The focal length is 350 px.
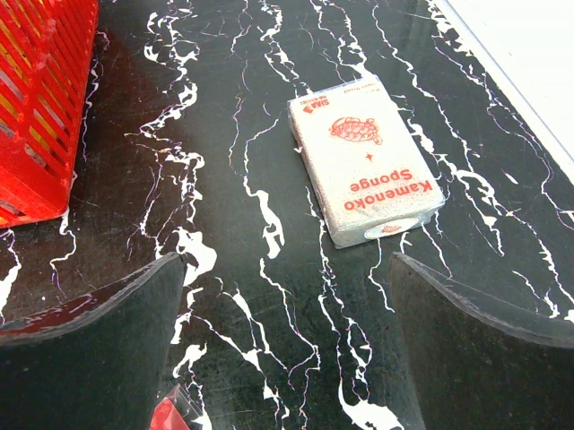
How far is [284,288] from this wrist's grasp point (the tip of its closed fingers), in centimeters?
7.0

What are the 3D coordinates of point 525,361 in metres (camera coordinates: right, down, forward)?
(0.042, 0.026, 0.062)

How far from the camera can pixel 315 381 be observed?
0.620 ft

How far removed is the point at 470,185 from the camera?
0.787 feet

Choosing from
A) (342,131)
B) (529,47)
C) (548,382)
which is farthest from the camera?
(529,47)

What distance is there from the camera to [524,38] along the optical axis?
0.307 metres

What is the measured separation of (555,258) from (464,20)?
0.238 metres

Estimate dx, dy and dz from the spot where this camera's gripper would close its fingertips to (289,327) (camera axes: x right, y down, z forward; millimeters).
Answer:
(1, 44, 54)

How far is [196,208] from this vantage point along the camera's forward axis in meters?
0.246

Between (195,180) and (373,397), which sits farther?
(195,180)

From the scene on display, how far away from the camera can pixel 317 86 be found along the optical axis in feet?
0.967

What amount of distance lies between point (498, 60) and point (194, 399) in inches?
13.54

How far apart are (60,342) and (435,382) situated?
9.6cm

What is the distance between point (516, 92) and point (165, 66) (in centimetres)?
30.0

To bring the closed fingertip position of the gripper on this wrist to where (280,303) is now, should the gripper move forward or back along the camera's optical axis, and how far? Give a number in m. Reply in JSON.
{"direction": "forward", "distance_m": 0.061}

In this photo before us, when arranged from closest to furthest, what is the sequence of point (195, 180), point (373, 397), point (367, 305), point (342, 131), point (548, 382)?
point (548, 382) < point (373, 397) < point (367, 305) < point (342, 131) < point (195, 180)

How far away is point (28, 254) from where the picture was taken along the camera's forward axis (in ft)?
0.776

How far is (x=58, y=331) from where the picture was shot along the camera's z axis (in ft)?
0.233

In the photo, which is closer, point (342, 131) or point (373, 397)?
point (373, 397)

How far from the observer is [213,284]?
21.9 centimetres

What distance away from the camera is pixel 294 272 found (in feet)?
0.718

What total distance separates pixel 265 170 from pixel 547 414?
217mm

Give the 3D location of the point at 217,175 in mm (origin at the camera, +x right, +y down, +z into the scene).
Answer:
(-54, -32, 258)

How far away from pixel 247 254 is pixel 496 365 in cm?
17.1

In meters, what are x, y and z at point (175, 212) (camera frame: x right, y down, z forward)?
(-0.080, -0.004, 0.245)

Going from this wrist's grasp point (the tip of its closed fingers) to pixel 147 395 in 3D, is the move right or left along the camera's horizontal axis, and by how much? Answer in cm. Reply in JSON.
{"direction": "left", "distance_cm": 4.3}

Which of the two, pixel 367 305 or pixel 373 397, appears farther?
pixel 367 305
